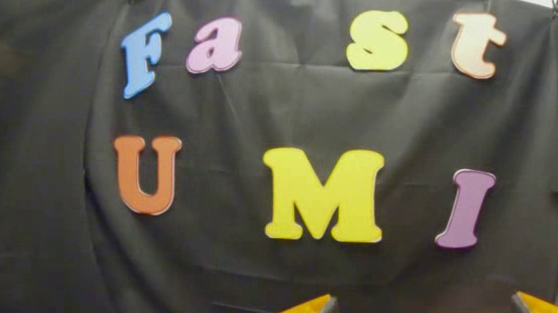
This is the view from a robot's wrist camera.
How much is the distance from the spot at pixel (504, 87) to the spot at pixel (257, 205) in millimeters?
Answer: 904 millimeters
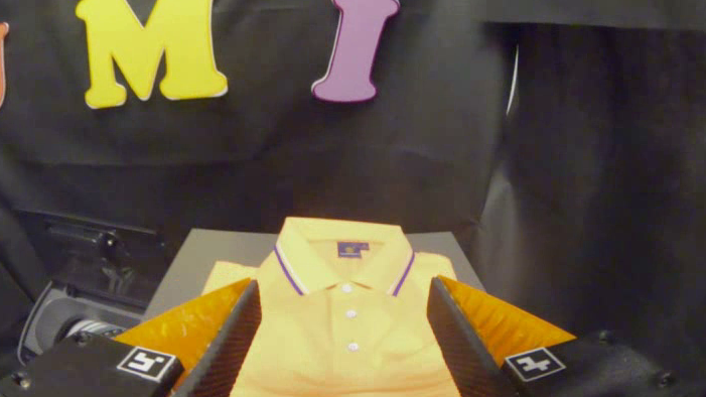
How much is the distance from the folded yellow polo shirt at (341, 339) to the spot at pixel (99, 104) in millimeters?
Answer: 745 millimeters
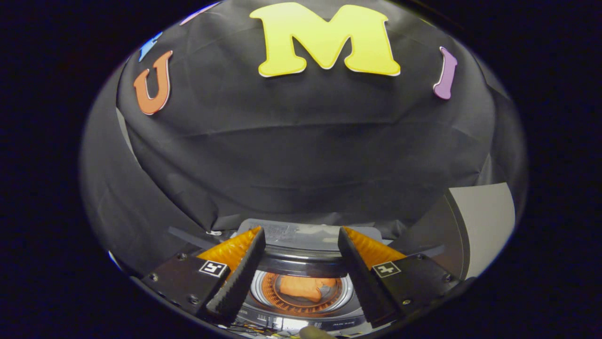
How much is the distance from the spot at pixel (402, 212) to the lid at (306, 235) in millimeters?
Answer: 861 millimeters
